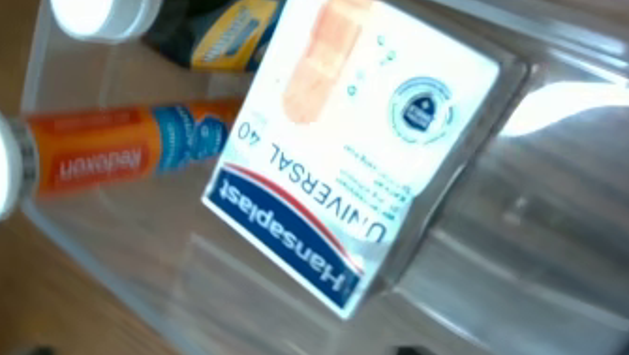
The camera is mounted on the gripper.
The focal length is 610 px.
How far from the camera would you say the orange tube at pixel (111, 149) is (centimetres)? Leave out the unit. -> 19.8
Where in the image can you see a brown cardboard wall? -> No brown cardboard wall in this image.
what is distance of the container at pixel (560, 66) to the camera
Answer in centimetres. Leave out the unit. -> 22.4
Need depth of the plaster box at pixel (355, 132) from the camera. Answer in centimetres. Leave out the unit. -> 21.4
